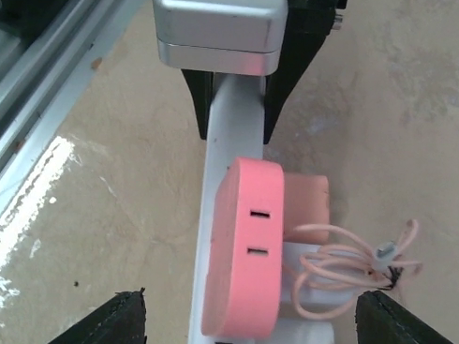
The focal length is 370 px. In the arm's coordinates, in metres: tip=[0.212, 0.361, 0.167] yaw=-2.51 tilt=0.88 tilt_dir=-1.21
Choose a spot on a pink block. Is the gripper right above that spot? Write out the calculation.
Pink block: at (241, 309)
Spot straight below the gripper: (226, 317)
Error right in the image ~ 0.004 m
Error up in the image ~ 0.002 m
Image right, in the arm's axes = (cos(yaw), sin(yaw)) = (cos(-2.51), sin(-2.51)) = (-0.807, -0.590)
Image up, in the arm's axes = (-sin(yaw), cos(yaw)) = (0.590, -0.807)
Move = error right * image right + error up * image up = 0.004 * (-0.807, -0.590) + 0.002 * (0.590, -0.807) = (-0.002, -0.004) m
New position = tip + move = (0.212, 0.361) + (-0.002, -0.004) = (0.210, 0.357) m
Distance to move = sqrt((-0.002)**2 + (-0.004)**2) = 0.004 m
Lined up (within 0.02 m)? 0.004 < 0.02, so yes
